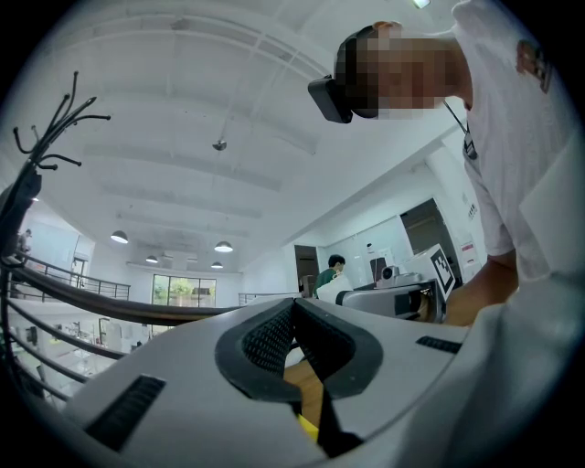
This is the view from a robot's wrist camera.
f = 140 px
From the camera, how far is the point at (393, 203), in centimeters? 325.7cm
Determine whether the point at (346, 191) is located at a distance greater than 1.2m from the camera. yes
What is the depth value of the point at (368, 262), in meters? 3.733m
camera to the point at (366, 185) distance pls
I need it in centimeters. 181.8cm
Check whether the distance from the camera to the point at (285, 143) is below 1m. no
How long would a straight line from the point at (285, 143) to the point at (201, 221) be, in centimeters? 432.4cm
